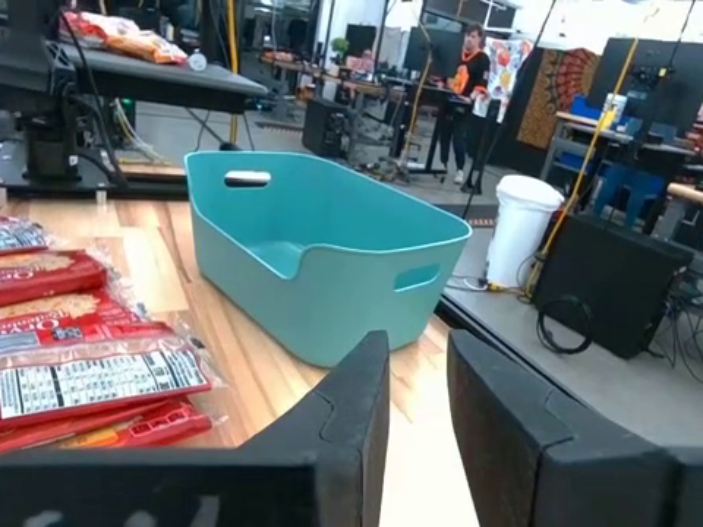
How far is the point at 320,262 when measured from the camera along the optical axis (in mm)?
357

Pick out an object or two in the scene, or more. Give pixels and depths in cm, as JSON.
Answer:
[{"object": "person", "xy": [470, 66], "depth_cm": 414.8}]

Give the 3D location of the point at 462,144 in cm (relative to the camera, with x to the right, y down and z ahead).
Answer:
(105.0, -112.7, 442.4)

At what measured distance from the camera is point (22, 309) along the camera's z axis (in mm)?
375

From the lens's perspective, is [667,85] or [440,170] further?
[440,170]

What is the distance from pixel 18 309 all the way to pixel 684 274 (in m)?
2.677

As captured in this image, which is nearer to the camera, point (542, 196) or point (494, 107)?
point (542, 196)

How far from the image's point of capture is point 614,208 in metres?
2.726

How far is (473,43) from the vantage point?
412.6 cm

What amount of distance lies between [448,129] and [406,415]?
14.488 ft

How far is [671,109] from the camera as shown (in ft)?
7.849

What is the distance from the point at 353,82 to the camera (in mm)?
4396

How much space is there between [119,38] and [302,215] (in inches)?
27.55

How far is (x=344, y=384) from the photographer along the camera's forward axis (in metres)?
0.077

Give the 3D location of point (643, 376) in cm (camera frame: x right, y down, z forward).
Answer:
(138.0, 53.5, 214.2)

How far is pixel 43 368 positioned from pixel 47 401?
31 millimetres

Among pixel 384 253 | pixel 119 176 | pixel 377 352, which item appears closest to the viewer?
pixel 377 352

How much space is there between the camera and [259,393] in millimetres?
360
